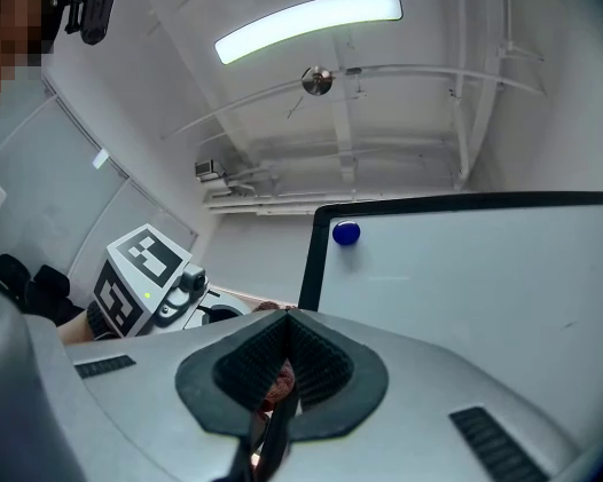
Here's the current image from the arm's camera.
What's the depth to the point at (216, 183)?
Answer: ~2.22 m
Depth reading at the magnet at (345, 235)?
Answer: ~0.18 m
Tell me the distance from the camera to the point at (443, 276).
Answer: ~0.13 m
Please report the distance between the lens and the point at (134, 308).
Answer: ~0.09 m
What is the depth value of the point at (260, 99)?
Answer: ~1.61 m
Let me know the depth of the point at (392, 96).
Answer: ~1.33 m
